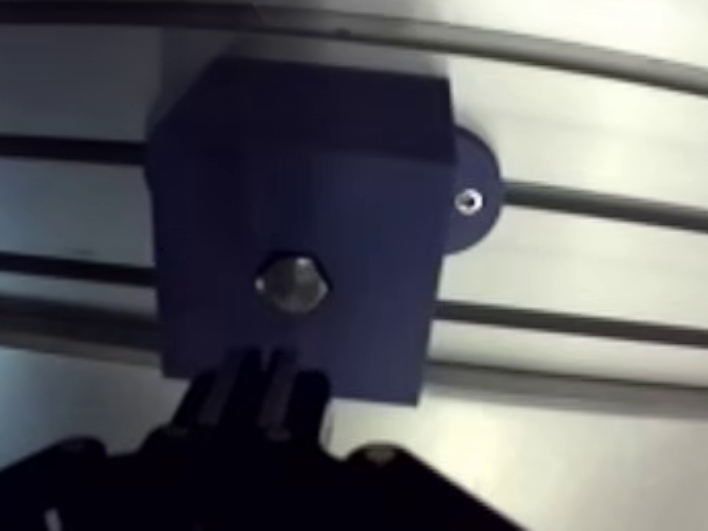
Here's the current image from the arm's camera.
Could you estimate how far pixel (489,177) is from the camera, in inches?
9.8 inches
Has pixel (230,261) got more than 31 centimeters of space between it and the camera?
no
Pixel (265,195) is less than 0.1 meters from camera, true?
no
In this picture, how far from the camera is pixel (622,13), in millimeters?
224 millimeters
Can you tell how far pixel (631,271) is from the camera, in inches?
10.6 inches
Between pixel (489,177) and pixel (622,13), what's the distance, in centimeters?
6.8 centimeters
